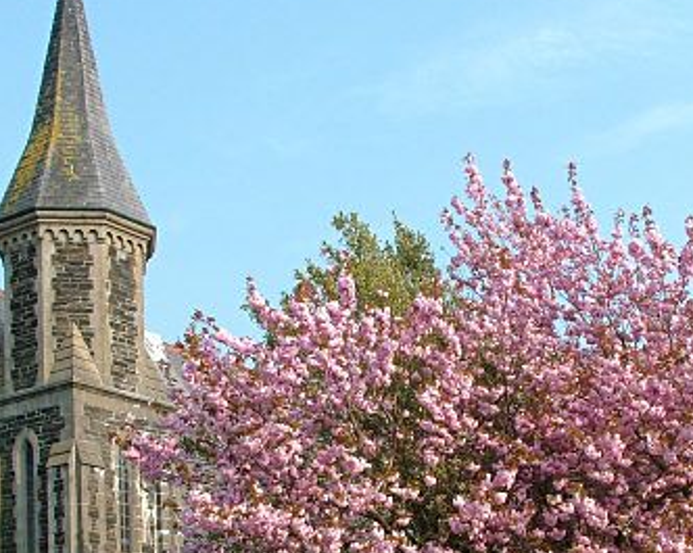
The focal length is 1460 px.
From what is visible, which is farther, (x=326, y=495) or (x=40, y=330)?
(x=40, y=330)

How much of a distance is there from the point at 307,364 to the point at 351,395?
88 cm

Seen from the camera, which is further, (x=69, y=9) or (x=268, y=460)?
(x=69, y=9)

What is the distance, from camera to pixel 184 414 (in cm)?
2273

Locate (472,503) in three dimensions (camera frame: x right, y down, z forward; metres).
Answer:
(1.69, 3.05, 19.31)

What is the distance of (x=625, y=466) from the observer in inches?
787

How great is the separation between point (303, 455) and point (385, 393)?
5.10 ft

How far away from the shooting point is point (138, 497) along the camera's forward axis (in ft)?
101

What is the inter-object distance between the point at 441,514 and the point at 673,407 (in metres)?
3.61

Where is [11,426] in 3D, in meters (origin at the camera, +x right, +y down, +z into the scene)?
(-7.18, 3.22, 31.23)

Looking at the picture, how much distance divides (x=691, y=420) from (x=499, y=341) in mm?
3068

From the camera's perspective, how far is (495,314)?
2149 centimetres

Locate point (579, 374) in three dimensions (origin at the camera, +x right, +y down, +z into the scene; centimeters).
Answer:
(333, 140, 2069)

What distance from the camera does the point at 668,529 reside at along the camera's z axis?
1942 centimetres

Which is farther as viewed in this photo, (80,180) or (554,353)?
(80,180)

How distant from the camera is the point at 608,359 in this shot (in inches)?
807

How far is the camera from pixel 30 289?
1253 inches

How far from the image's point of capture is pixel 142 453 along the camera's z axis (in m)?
23.0

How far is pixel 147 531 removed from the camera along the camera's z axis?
102ft

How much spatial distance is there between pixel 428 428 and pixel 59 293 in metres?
13.6

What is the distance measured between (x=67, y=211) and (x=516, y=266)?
13.1 m
